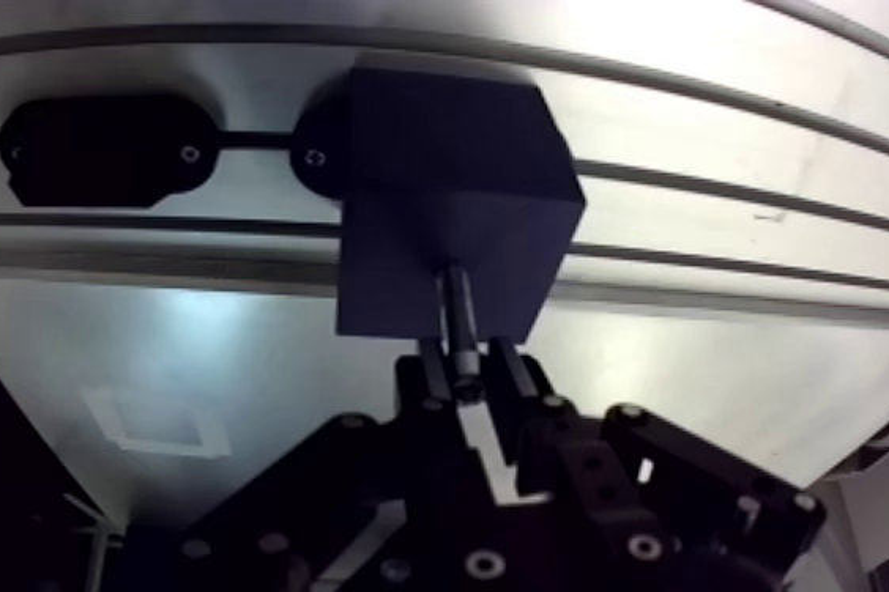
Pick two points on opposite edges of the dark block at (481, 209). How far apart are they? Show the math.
Actual size ~ 7.3 cm
Endpoints: (344, 201), (581, 215)
Apparent size = sqrt((581 - 344)**2 + (215 - 201)**2) = 237 px
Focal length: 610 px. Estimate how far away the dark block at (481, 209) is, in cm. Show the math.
Depth = focal length * actual size / apparent size = 610 * 7.3 / 237 = 18.8 cm
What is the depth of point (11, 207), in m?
0.270
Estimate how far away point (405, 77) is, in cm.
21.2
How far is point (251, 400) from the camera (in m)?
0.383
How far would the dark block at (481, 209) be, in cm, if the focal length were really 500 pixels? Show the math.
Depth = focal length * actual size / apparent size = 500 * 7.3 / 237 = 15.4 cm
